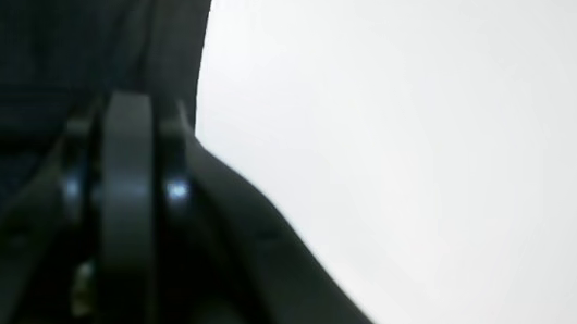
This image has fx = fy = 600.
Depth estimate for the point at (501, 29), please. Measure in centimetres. 22.8 cm
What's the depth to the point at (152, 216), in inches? 3.6 in
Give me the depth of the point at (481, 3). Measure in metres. 0.227 m
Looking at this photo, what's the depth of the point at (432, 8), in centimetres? 22.3 cm
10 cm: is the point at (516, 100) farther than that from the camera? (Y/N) Y
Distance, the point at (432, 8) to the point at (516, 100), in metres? 0.042 m
